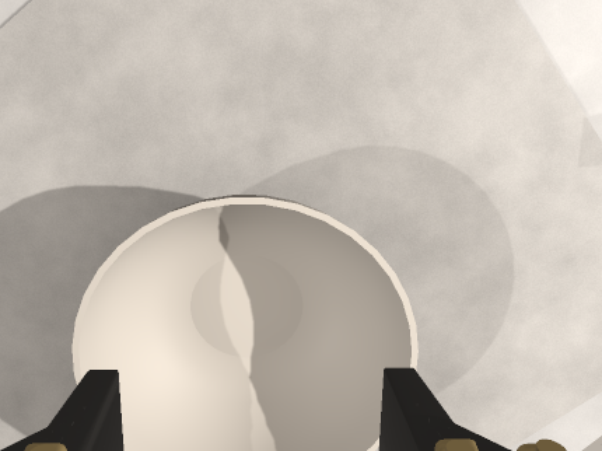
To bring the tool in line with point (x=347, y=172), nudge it right.
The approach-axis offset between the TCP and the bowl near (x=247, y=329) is 16 cm.
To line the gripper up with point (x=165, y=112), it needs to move 4 cm to the left.
